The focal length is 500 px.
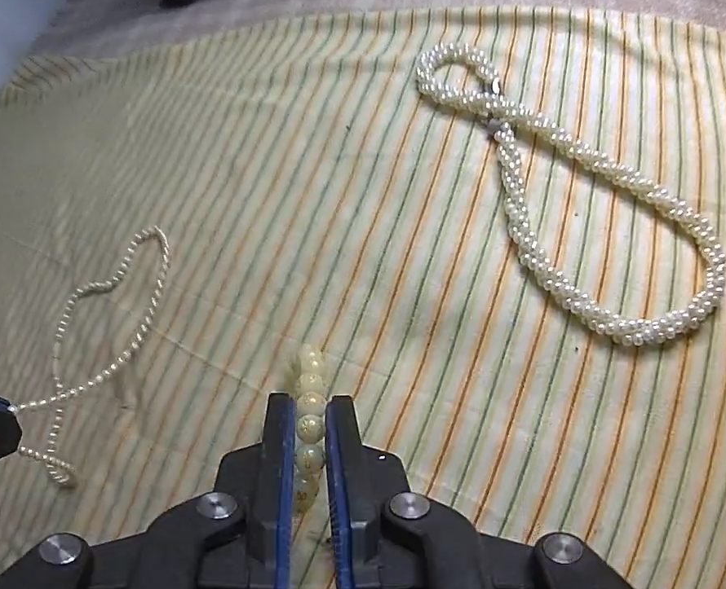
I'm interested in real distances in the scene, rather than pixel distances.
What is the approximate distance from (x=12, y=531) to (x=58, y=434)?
0.219ft

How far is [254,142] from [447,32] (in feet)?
0.39

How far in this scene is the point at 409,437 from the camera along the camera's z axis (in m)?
0.17

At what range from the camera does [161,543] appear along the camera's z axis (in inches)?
2.64

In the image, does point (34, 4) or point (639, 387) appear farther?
point (34, 4)

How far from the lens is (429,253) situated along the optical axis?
0.19 meters

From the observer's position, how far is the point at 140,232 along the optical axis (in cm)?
24.1

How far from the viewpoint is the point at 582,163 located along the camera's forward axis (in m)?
0.19

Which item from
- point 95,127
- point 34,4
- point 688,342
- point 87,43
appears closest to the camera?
point 688,342

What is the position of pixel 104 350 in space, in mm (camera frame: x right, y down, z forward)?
(-125, 29, 221)

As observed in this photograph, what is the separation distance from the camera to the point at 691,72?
186mm

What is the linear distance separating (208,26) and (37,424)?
0.28 meters

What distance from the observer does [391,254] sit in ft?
0.65

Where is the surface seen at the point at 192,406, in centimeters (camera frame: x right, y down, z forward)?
(-7.0, 4.7, 19.7)

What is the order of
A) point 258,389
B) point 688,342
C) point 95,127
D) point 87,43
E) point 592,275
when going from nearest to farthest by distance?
1. point 688,342
2. point 592,275
3. point 258,389
4. point 95,127
5. point 87,43

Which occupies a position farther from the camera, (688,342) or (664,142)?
(664,142)

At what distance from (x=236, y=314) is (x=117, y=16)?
0.35m

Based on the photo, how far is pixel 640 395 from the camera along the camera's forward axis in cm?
14.9

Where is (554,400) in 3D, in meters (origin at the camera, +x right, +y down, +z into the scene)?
(0.065, 0.036, 0.158)

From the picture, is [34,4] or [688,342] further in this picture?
[34,4]

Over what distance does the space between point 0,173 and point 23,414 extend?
0.21 meters

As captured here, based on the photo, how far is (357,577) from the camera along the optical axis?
0.07 meters

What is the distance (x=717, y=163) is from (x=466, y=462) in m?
0.16
